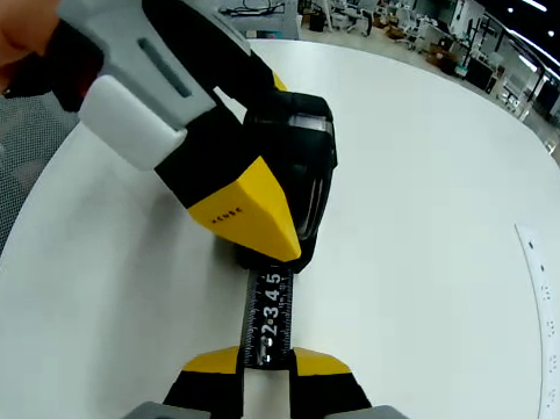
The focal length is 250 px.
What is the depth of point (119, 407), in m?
0.099
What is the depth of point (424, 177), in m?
0.201
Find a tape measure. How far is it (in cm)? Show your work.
Location: (267, 324)
Edges: (245, 316), (291, 318)
Size in the image = √((291 − 245)² + (318 − 316)²) = 46 px
True size ≈ 2.2 cm
Distance from the camera = focal length × true size ÷ size in the image = 250 × 2.2 ÷ 46 = 12.0 cm
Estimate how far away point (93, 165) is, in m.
0.198
